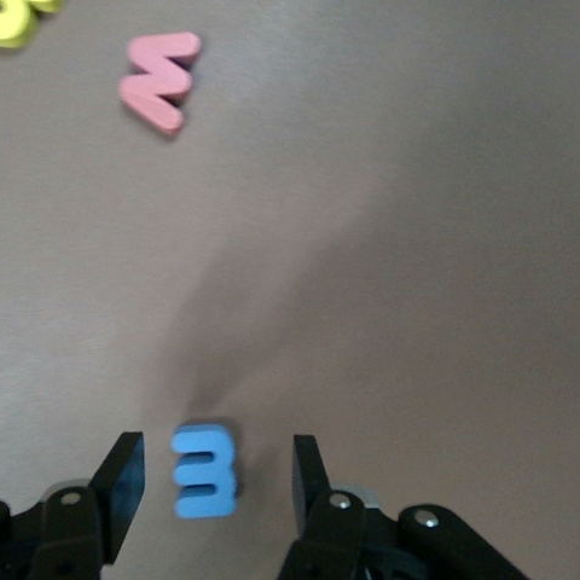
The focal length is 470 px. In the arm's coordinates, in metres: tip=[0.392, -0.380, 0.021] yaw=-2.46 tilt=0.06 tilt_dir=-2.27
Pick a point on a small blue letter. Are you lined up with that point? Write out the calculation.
Small blue letter: at (204, 468)
Spot straight below the gripper: (217, 447)
Offset right in the image ~ -0.005 m
Offset up in the image ~ -0.009 m
Image right, in the arm's axes = (cos(yaw), sin(yaw)) = (cos(-2.46), sin(-2.46)) = (-0.777, -0.630)
Image up, in the arm's axes = (-sin(yaw), cos(yaw)) = (0.630, -0.777)
Move = offset right * image right + offset up * image up = -0.005 * (-0.777, -0.630) + (-0.009) * (0.630, -0.777) = (-0.002, 0.010) m
Goal = tip + move = (0.392, -0.380) + (-0.002, 0.010) = (0.390, -0.370) m
Length of the move = sqrt((-0.002)**2 + 0.010**2) = 0.010 m
Lined up (within 0.02 m)? 0.010 < 0.02, so yes
